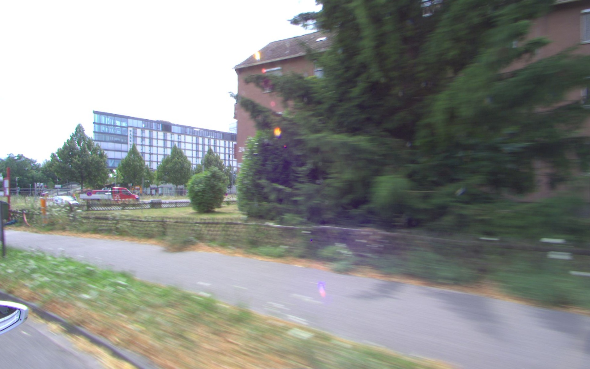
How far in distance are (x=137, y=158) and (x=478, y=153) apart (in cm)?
7376

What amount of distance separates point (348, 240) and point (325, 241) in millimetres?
494

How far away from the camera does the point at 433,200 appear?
662cm

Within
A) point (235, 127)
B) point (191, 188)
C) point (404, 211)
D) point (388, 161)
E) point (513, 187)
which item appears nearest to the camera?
point (404, 211)

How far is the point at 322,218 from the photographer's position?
23.6 feet

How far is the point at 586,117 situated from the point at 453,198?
3.47 meters

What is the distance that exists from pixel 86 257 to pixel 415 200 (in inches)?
292

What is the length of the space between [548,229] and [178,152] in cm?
7979

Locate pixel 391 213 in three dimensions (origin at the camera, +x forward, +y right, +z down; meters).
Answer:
(5.76, 1.84, 0.43)

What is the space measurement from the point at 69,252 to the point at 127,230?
1.94 metres

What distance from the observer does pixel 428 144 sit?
23.2 ft

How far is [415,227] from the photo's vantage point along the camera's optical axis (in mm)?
7382

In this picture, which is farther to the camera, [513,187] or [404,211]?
[513,187]

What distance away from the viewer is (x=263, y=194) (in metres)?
12.7

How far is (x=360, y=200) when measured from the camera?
6.80m

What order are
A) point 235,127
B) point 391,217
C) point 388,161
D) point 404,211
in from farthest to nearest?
point 235,127 → point 388,161 → point 404,211 → point 391,217

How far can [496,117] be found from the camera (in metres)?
6.00

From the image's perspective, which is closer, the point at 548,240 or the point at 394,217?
the point at 548,240

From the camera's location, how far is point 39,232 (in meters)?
10.4

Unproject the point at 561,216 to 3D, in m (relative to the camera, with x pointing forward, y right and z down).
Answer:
(4.55, 4.02, 0.39)

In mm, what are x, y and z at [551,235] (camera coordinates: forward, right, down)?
(4740, 4028, 678)

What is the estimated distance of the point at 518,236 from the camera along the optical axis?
16.7 feet
